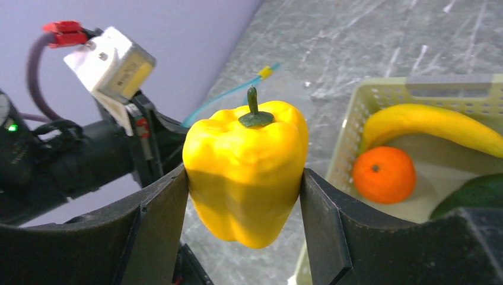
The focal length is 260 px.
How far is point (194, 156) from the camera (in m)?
0.13
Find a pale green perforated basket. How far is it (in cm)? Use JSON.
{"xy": [448, 163], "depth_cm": 32.9}
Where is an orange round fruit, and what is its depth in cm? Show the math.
Position in the image: (383, 171)
Edges: (384, 146), (384, 203)
Apparent size = 203 − 146 = 57 px
Physical size ≈ 7.0 cm
Depth = focal length × physical size ÷ apparent size = 260 × 7.0 ÷ 57 = 31.9 cm
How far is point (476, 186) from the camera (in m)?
0.26
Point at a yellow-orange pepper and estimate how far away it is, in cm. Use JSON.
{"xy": [245, 146], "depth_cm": 12.2}
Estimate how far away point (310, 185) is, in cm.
11.9
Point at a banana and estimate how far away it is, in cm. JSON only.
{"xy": [406, 119], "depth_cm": 31.7}
